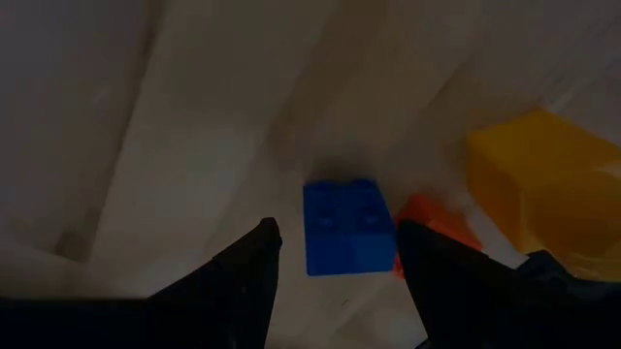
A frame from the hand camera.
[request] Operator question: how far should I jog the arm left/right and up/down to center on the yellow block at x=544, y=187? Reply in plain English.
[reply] For a straight-on approach to the yellow block at x=544, y=187, shift the end effector 0.058 m to the right and 0.021 m up.
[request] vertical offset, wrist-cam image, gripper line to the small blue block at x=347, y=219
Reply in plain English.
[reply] In the wrist camera image, the vertical offset of the small blue block at x=347, y=219 from the gripper's pointing line is 0.003 m up.
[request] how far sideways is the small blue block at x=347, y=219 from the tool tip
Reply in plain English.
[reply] Measured left/right from the fingertips, the small blue block at x=347, y=219 sits 0.002 m to the right.
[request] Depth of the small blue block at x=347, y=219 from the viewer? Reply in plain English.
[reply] Relative to the camera, the small blue block at x=347, y=219 sits at a depth of 0.111 m.
